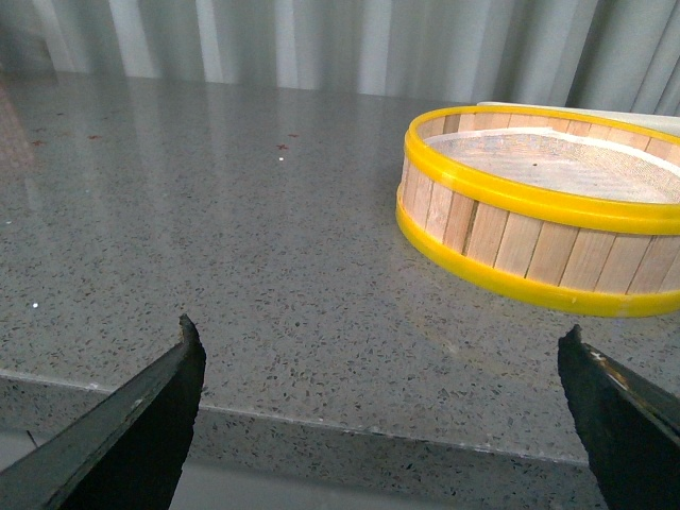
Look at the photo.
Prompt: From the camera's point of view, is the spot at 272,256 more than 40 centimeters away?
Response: Nope

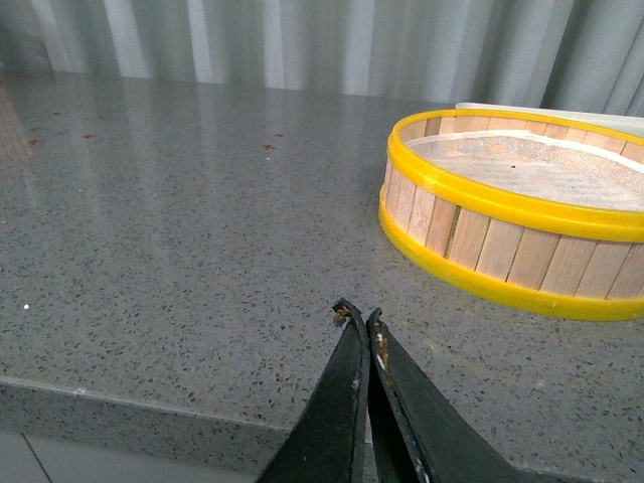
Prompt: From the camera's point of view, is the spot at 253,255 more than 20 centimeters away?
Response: Yep

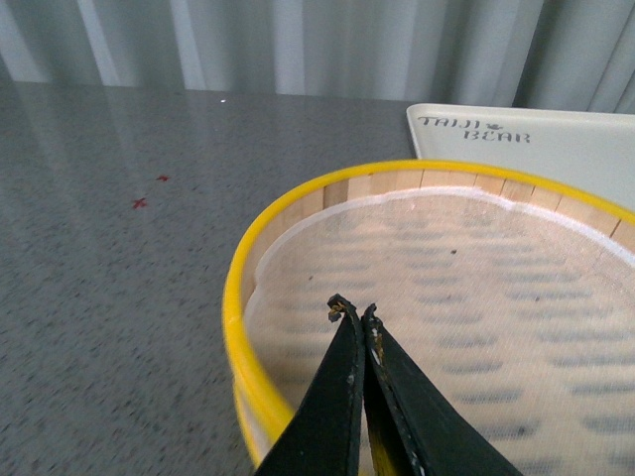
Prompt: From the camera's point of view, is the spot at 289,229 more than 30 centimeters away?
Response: Nope

